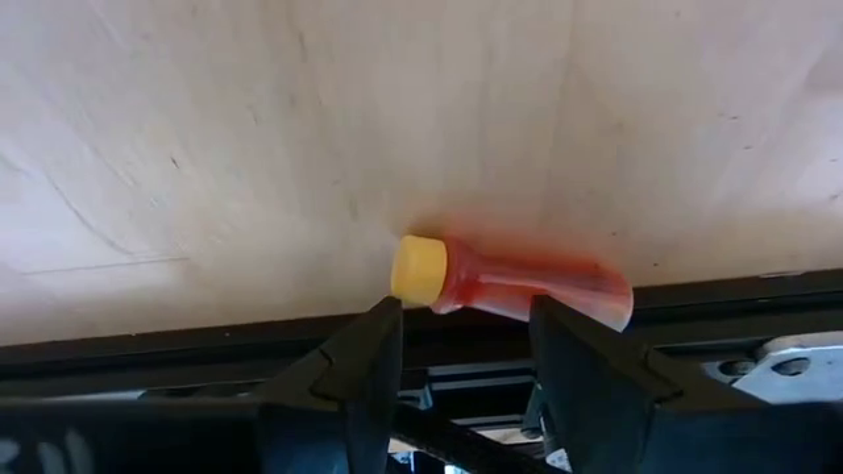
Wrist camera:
Prompt: In this wrist-cam shot, is the yellow cap right of the fingers? Yes or no?
Response: No.

Prompt: What depth does the camera see the yellow cap at?
Response: The yellow cap lies at roughly 103 mm from the camera.

Prompt: The yellow cap: how far above or below the gripper axis, as the wrist camera sees it?
Response: The up/down offset of the yellow cap from the tool axis, in the tool frame, is 14 mm up.

